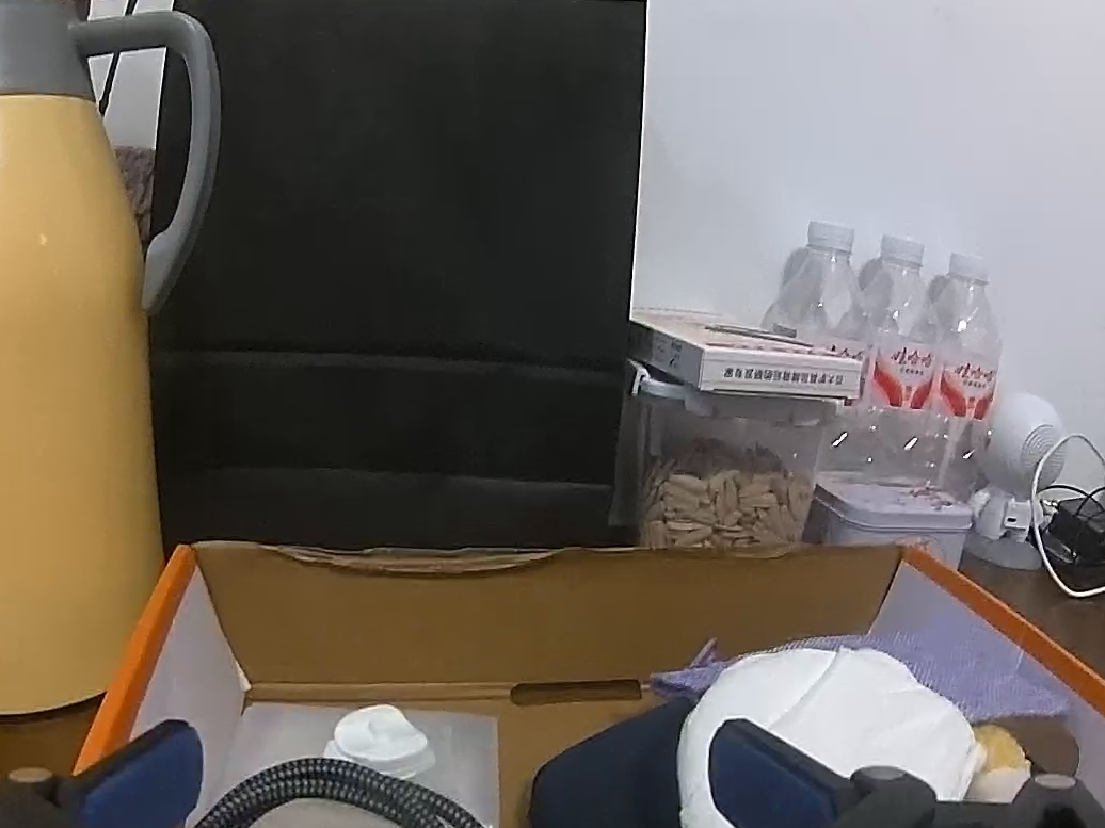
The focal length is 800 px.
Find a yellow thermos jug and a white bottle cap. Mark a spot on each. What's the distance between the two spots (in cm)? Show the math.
Yellow thermos jug: pixel (2, 292), depth ≈ 24.4 cm
White bottle cap: pixel (375, 734), depth ≈ 22.1 cm
Gap across the image ≈ 20.1 cm
Depth gap = 24.4 - 22.1 = 2.3 cm
Distance = √(gap across the image² + depth gap²) = √(20.1² + 2.3²) = 20.2 cm
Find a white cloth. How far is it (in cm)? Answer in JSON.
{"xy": [849, 711], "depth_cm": 20.1}
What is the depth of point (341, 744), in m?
0.21
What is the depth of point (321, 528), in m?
0.42
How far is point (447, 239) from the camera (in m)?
0.38
